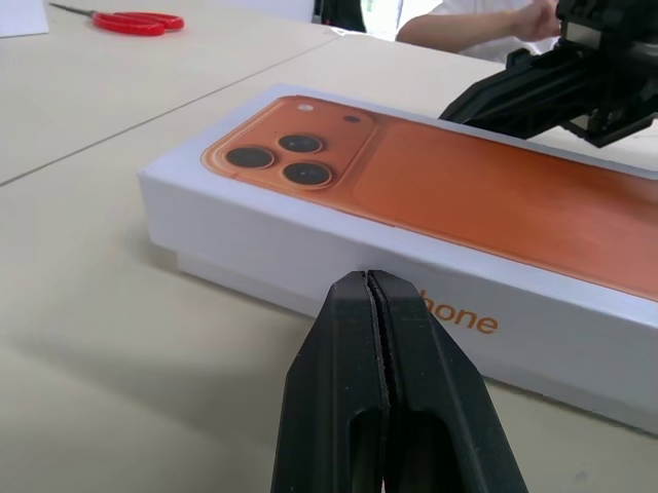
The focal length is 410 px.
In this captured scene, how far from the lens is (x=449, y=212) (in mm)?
113

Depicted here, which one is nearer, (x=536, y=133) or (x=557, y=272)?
(x=557, y=272)

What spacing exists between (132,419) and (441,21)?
0.962 m

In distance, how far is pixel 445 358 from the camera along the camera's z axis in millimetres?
65

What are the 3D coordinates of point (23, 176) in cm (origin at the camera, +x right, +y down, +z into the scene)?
(-14.4, -3.4, 18.6)

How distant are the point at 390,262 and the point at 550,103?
124 millimetres

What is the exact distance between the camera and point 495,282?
9.3 centimetres

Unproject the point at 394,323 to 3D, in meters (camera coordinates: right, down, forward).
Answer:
(0.011, 0.013, 0.070)

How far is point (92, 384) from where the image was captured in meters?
0.107

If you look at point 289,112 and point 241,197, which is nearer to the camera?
point 241,197

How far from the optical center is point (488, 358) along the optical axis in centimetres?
11.0

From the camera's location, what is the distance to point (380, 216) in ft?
0.351

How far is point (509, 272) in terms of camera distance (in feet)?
0.313

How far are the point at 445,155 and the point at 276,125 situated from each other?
0.062 metres

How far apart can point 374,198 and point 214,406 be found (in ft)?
0.233

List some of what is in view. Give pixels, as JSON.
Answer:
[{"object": "white box", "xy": [246, 286]}]

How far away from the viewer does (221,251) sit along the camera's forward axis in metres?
0.119

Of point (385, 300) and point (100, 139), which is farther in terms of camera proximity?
point (100, 139)
